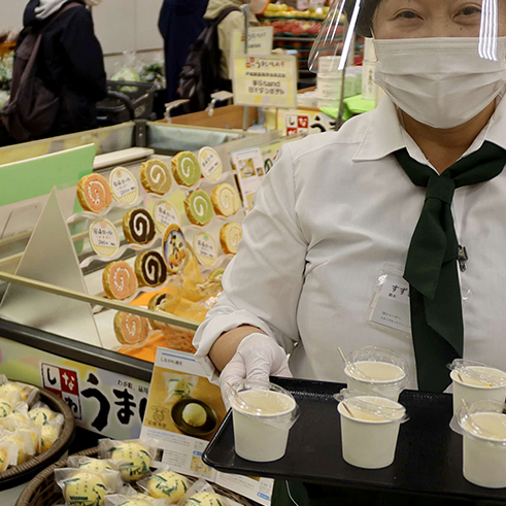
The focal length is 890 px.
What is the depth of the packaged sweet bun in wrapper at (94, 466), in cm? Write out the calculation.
Edge pixels: (70, 456), (121, 487)
Actual size ~ 13.4 cm
Size in the image = sqrt((121 - 70)**2 + (487 - 456)**2) = 60 px
Depth = focal length * actual size / size in the image = 890 * 13.4 / 60 = 198.8 cm
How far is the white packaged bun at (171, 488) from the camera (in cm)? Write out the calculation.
Edge pixels: (147, 479), (186, 492)
Actual size ~ 8.9 cm
Size in the image = sqrt((186 - 147)**2 + (492 - 479)**2) = 41 px
Depth = focal length * actual size / size in the image = 890 * 8.9 / 41 = 193.2 cm
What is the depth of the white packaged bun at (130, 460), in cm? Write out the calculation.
Edge pixels: (98, 453), (156, 453)
Actual size ~ 13.4 cm
Size in the image = 156 - 98 = 58 px
Depth = focal length * actual size / size in the image = 890 * 13.4 / 58 = 205.6 cm
